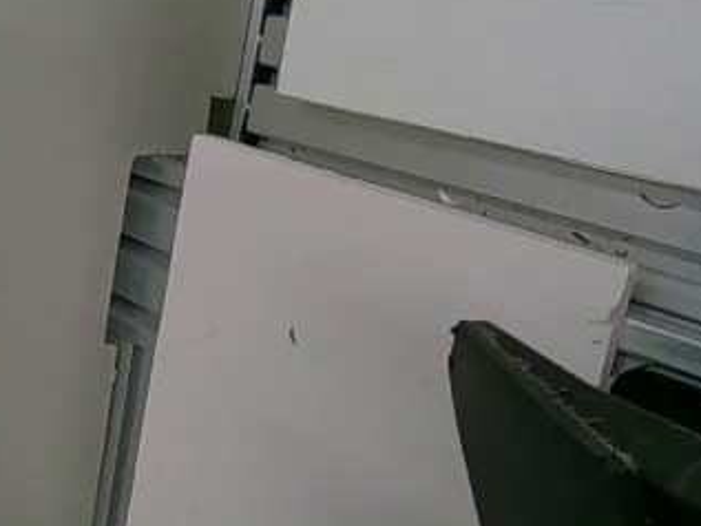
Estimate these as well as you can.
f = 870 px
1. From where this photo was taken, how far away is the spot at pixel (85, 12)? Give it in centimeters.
34.0 centimeters
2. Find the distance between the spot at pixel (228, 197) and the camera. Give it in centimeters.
35.5 centimeters
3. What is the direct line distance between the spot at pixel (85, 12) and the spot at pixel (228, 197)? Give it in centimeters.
9.6 centimeters
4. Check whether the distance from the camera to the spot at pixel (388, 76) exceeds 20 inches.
no
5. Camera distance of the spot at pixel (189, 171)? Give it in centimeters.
36.8 centimeters
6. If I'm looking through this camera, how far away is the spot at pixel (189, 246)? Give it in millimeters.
371 millimeters
